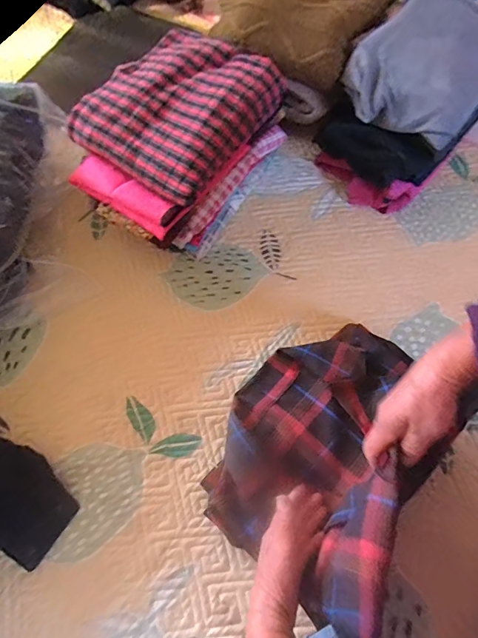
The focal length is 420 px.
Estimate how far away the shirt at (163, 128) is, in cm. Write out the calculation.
Opposite edges: (268, 57), (145, 187)
Physical size ≈ 24.4 cm
Size in pixels = √((268 - 145)² + (187 - 57)²) = 179 px
Depth = focal length × physical size / size in pixels = 420 × 24.4 / 179 = 57.3 cm
